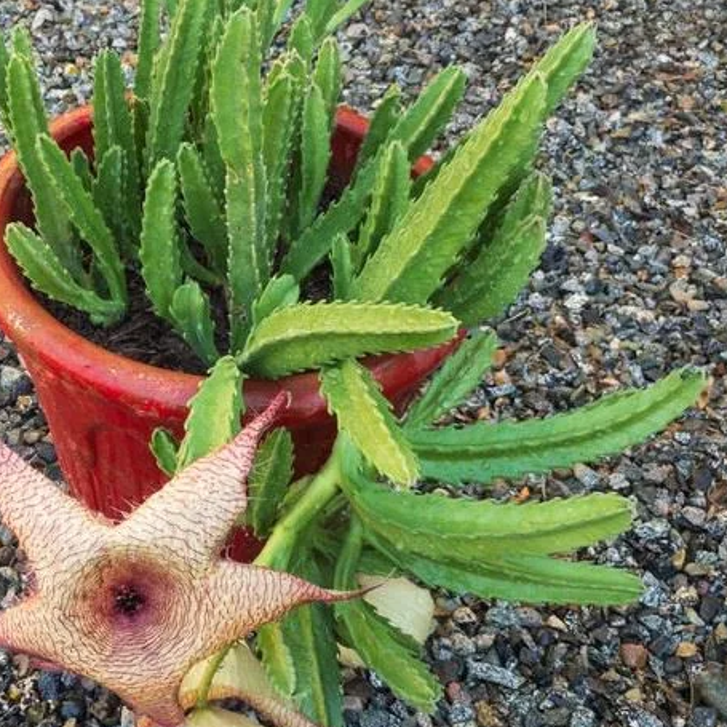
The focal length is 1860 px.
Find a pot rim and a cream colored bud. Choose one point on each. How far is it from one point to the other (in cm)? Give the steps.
Pot rim: pixel (103, 360), depth ≈ 107.7 cm
Cream colored bud: pixel (395, 609), depth ≈ 114.2 cm
Offset in the image plane ≈ 23.0 cm
Depth offset = 114.2 - 107.7 = 6.5 cm
Total distance = √(offset in the image plane² + depth offset²) = √(23.0² + 6.5²) = 23.9 cm
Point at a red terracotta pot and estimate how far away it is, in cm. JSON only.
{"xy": [131, 390], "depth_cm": 106.7}
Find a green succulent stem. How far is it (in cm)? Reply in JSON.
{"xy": [301, 513], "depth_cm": 103.6}
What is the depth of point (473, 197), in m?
0.98
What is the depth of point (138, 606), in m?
0.83
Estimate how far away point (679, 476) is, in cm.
141.8
